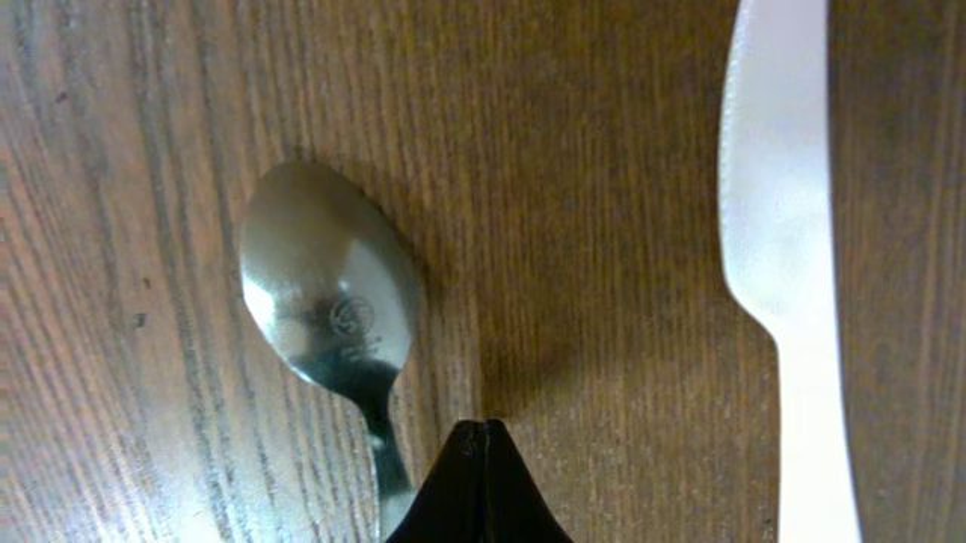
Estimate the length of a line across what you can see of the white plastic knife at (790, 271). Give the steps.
Physical size ≈ 2.2 cm
Edge pixels: (724, 276), (831, 269)
Apparent size = √((831 − 724)² + (276 − 269)²) = 107 px
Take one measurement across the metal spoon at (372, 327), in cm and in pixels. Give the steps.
Physical size ≈ 2.7 cm
Edge pixels: (296, 372), (417, 301)
Apparent size = √((417 − 296)² + (372 − 301)²) = 140 px
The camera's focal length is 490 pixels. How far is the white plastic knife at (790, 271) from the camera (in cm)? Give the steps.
Depth = focal length × physical size ÷ apparent size = 490 × 2.2 ÷ 107 = 10.1 cm
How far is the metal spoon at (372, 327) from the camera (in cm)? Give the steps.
Depth = focal length × physical size ÷ apparent size = 490 × 2.7 ÷ 140 = 9.4 cm
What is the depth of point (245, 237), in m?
0.09
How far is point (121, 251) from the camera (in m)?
0.09
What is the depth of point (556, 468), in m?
0.11
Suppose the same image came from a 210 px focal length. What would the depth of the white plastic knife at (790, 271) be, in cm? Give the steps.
Depth = focal length × physical size ÷ apparent size = 210 × 2.2 ÷ 107 = 4.3 cm
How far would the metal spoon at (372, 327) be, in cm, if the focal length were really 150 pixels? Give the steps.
Depth = focal length × physical size ÷ apparent size = 150 × 2.7 ÷ 140 = 2.9 cm
